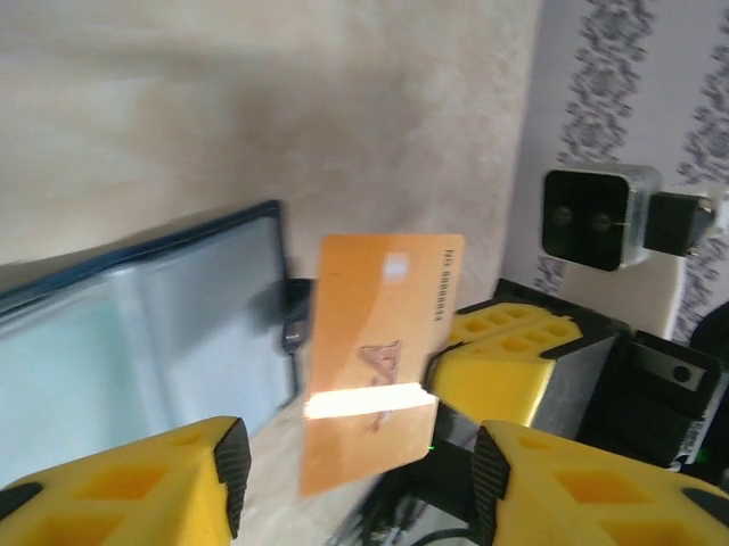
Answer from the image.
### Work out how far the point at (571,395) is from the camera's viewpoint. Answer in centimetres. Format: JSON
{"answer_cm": 16.2}

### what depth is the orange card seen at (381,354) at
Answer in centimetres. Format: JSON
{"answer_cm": 14.0}

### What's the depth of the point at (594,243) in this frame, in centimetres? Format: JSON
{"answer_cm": 19.1}

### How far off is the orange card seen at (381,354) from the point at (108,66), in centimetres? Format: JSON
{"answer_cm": 11.5}

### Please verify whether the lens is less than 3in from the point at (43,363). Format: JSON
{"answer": false}

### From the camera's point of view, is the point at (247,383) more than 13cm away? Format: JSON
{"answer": true}

